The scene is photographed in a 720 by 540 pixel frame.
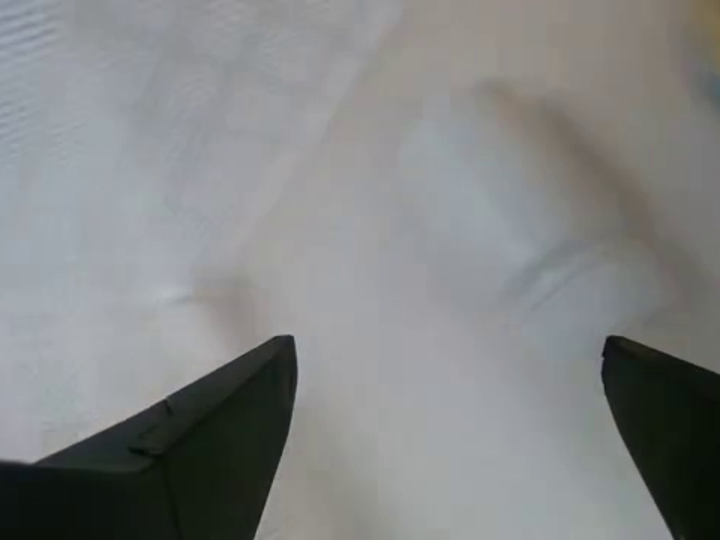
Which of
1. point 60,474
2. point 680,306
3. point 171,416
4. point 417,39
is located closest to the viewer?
point 60,474

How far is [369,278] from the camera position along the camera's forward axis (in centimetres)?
18.8

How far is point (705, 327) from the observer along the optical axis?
115mm

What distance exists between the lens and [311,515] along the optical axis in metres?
0.218

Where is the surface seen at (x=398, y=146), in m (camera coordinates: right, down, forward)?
(0.014, -0.045, 0.178)

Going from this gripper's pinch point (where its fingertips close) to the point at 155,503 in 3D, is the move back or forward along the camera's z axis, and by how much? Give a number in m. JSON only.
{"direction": "back", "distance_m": 0.047}

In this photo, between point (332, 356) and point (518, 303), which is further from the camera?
point (332, 356)

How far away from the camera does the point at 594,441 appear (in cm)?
13.4

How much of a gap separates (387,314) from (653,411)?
0.109 meters

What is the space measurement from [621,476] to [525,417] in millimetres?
31

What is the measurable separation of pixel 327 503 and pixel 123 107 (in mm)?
168

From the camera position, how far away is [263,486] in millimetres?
90

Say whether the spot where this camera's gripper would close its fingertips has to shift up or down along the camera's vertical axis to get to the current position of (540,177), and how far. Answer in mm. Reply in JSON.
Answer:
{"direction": "up", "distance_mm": 47}

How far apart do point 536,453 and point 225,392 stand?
107 millimetres

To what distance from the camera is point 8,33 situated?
0.401ft

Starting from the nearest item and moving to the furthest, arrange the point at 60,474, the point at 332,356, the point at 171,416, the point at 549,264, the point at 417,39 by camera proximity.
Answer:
the point at 60,474, the point at 171,416, the point at 549,264, the point at 417,39, the point at 332,356

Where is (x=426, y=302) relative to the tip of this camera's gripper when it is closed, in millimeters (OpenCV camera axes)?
(2, -8, 64)

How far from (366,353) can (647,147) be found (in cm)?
11.9

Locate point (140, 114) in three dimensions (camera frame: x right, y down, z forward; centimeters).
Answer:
(-6.5, -4.6, 15.3)

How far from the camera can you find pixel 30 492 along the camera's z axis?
1.72 inches

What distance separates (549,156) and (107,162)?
13.7 cm

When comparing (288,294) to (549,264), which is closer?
(549,264)

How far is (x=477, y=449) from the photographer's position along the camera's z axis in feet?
0.521

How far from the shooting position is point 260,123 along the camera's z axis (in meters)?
0.178

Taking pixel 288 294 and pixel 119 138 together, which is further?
pixel 288 294

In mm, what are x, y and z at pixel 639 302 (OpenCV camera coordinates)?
(76, 9, 125)

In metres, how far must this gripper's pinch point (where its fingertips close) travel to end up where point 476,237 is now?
0.061
